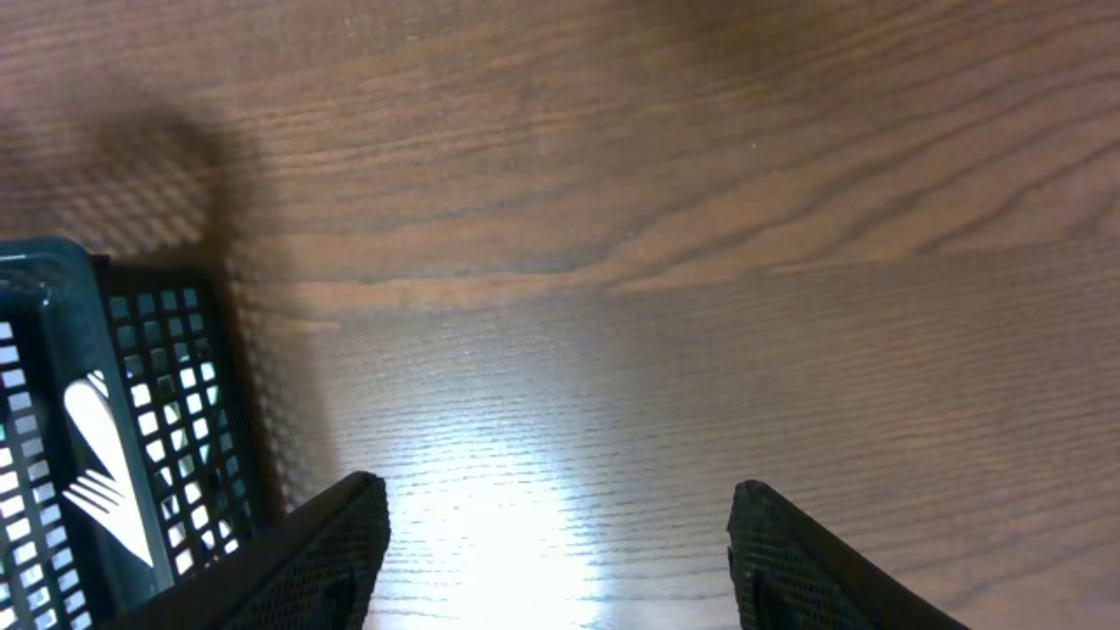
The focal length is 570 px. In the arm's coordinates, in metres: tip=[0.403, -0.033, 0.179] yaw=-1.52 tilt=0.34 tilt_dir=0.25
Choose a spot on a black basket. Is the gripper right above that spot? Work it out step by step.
Black basket: pixel (107, 324)
Spot straight below the gripper: (584, 348)
Gap right in the picture ≈ -0.179 m
Gap up in the picture ≈ 0.019 m
Picture right, in the arm's axes = (cos(yaw), sin(yaw)) = (cos(-1.52), sin(-1.52)) = (0.051, -0.999)
Picture up, in the arm's axes = (-sin(yaw), cos(yaw)) = (0.999, 0.051)
Move = gap right × picture right + gap up × picture up = -0.179 × (0.051, -0.999) + 0.019 × (0.999, 0.051) = (0.010, 0.180) m
Target = tip + move = (0.403, -0.033) + (0.010, 0.180) = (0.413, 0.147) m
Distance to move = √(0.010² + 0.180²) = 0.180 m
Lined up (within 0.02 m)? 0.180 ≥ 0.02, so no
